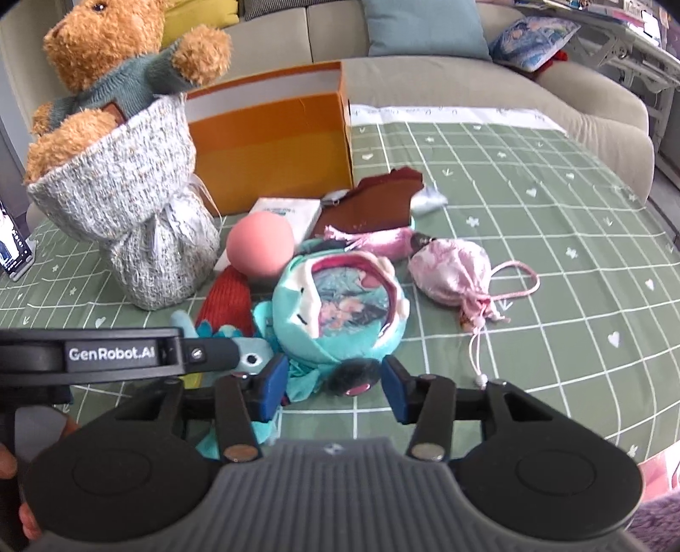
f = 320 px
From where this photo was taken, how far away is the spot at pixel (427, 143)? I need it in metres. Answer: 0.399 metres.
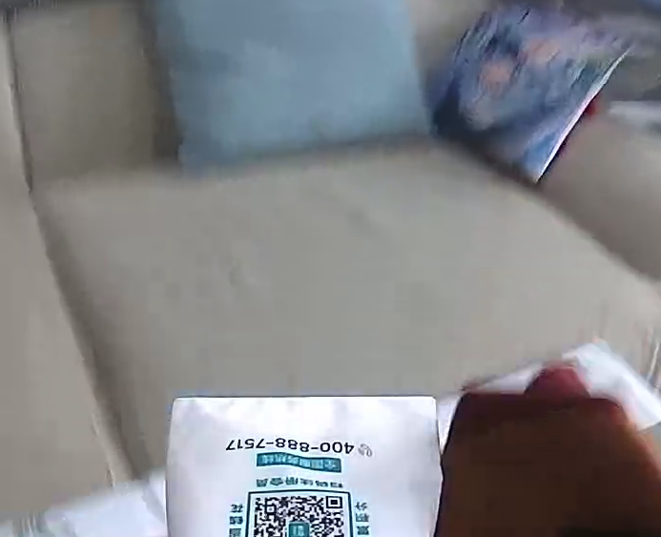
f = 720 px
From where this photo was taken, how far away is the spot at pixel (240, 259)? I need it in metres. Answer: 0.836 metres.
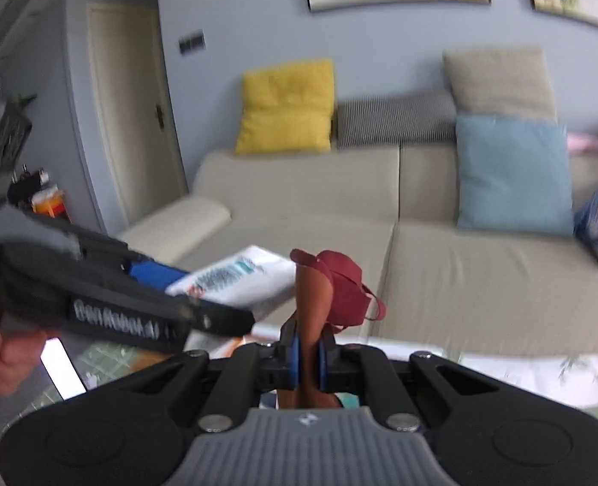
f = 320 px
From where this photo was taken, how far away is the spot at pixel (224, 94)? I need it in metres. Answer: 1.463 metres.
